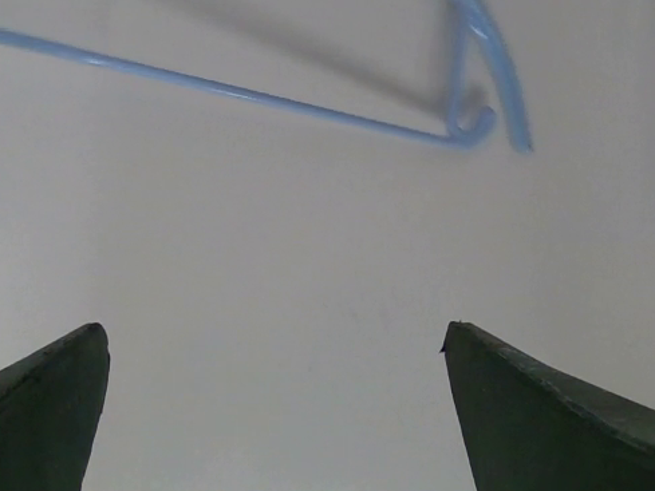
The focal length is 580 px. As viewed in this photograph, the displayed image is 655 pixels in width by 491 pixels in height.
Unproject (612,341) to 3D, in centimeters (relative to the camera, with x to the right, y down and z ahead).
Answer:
(16.5, 5.6, 34.4)

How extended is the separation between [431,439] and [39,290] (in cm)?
20.6

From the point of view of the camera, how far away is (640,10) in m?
0.312

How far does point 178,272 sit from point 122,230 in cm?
2.8

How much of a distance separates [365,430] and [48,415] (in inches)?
7.93

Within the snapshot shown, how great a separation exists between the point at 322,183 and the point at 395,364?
0.098 meters

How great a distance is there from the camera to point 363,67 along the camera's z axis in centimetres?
25.3

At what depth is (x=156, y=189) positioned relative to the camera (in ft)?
0.739

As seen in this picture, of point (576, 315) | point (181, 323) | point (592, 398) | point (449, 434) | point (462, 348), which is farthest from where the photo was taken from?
point (576, 315)

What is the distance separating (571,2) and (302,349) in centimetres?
21.3

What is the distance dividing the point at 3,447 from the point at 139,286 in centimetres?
14.3

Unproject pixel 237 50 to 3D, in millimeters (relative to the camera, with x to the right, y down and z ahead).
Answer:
(-36, -78, 230)

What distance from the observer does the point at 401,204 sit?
0.272m

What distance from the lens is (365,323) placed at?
0.275m

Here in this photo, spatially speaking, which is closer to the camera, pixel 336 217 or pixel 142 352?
pixel 142 352

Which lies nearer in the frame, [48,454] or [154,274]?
[48,454]

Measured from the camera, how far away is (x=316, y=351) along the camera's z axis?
26.6 cm

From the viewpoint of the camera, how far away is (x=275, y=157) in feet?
0.799

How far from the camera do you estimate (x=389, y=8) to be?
25.4 cm

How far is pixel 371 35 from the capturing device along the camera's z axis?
253mm

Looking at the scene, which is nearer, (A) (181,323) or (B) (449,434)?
(A) (181,323)

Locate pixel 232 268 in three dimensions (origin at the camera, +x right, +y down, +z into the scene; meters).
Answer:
(-0.041, 0.010, 0.243)

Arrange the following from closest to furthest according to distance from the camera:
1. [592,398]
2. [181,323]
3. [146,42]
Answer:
1. [592,398]
2. [146,42]
3. [181,323]
